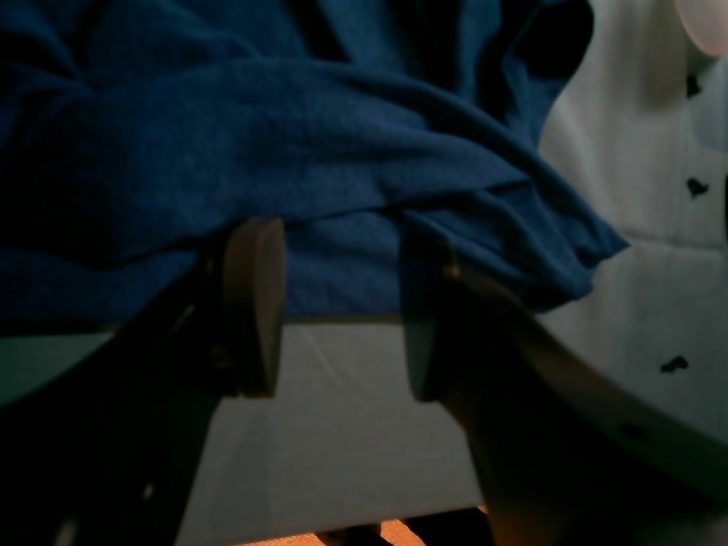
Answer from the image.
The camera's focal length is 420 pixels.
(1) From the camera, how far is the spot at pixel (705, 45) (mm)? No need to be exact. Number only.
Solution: 326
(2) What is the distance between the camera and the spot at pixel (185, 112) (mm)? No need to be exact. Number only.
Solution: 159
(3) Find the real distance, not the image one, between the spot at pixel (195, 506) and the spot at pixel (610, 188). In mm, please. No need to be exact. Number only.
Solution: 305
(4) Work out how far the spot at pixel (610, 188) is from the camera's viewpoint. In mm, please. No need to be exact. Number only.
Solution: 286
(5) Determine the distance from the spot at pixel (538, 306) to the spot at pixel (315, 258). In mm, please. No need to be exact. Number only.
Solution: 137
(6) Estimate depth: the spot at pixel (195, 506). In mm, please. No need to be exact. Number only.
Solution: 176
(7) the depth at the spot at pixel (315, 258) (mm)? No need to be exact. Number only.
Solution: 194
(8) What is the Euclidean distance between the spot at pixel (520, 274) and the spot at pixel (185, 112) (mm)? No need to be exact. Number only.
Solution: 183
